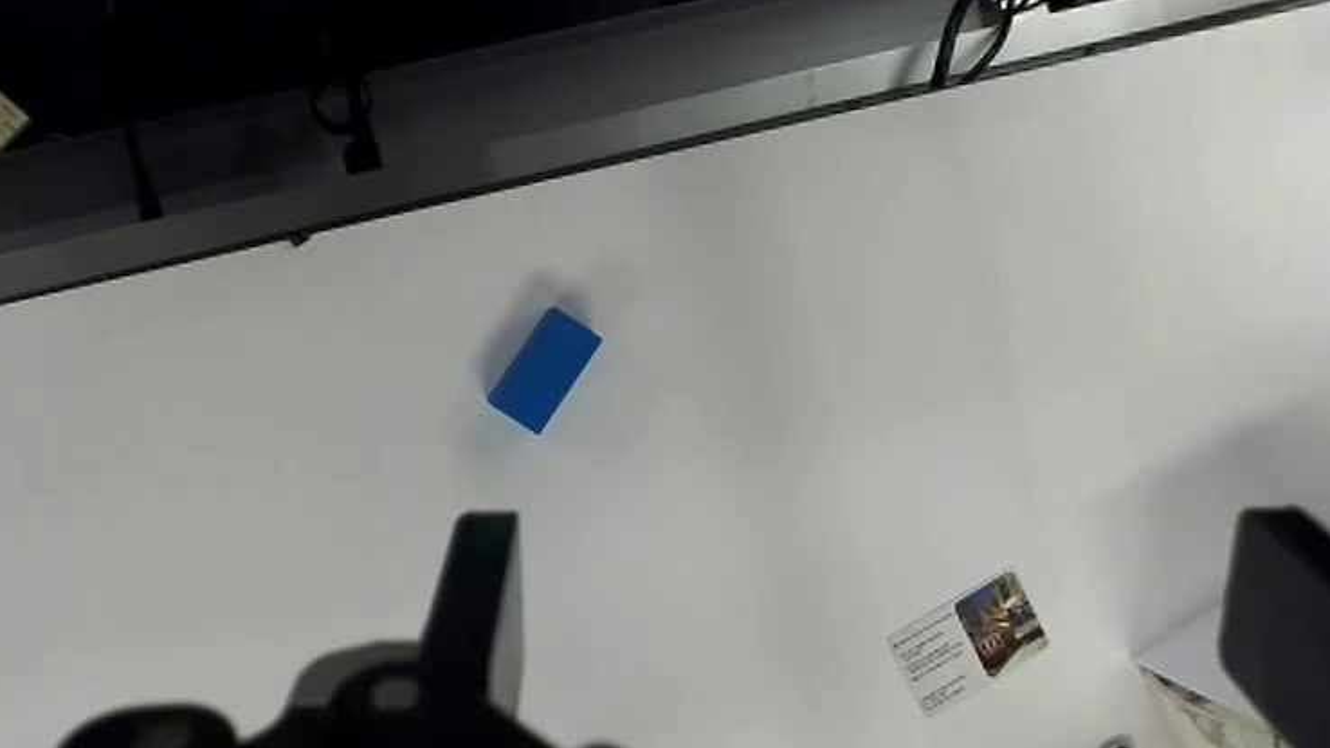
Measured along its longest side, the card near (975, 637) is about 3.2 inches.
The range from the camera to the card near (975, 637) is 29.4 inches.
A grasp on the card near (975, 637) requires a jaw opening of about 2.1 inches.
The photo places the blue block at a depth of 26.9 inches.
